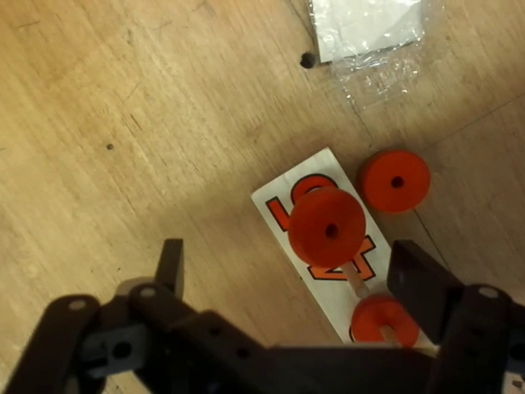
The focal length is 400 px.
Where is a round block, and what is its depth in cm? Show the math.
Location: (394, 174)
Edges: (394, 150), (394, 212)
Apparent size = 212 - 150 = 62 px
Actual size ≈ 3.6 cm
Depth = focal length · actual size / apparent size = 400 · 3.6 / 62 = 23.2 cm
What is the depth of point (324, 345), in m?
0.262
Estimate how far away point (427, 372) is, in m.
0.086
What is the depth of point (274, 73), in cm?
23.7
